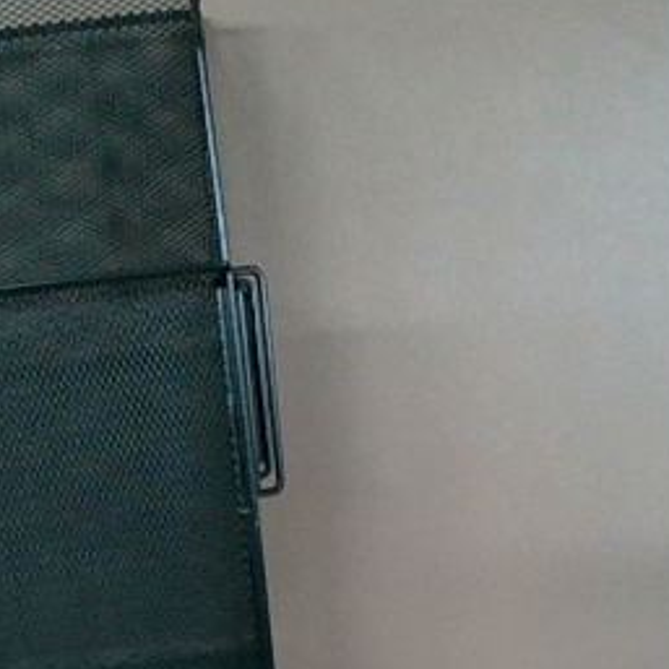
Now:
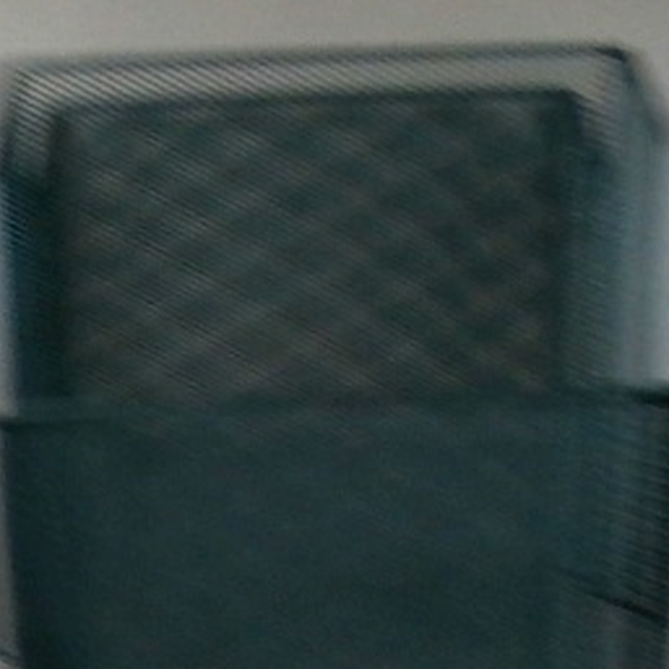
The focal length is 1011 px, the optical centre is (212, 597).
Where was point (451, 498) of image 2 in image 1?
[132, 406]
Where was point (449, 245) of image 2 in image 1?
[99, 170]
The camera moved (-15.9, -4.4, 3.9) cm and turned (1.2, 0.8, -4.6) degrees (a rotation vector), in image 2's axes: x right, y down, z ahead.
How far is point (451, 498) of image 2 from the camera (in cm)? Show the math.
Same point in image 1: (132, 406)
Lens distortion: small
Without the rotation = (132, 406) rotated by (-1.2, -0.8, 4.6) degrees = (133, 421)
Disparity in x = 133 − 451 = -318 px
Pixels from centre = 133 − 212 = -79 px
Depth = (focal length × move right − pixels from centre × move ahead) ÷ disparity = (1011 × (-15.9) − (-79) × 3.9) ÷ (-318) = (-16074.9 − (-308.1)) ÷ (-318) = -15766.8 ÷ (-318) = 49.6 cm
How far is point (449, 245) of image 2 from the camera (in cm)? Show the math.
Same point in image 1: (99, 170)
Lens distortion: small
Without the rotation = (99, 170) rotated by (-1.2, -0.8, 4.6) degrees = (119, 186)
Disparity in x = 119 − 449 = -330 px
Pixels from centre = 119 − 212 = -93 px
Depth = (focal length × move right − pixels from centre × move ahead) ÷ disparity = (1011 × (-15.9) − (-93) × 3.9) ÷ (-330) = (-16074.9 − (-362.7)) ÷ (-330) = -15712.2 ÷ (-330) = 47.6 cm
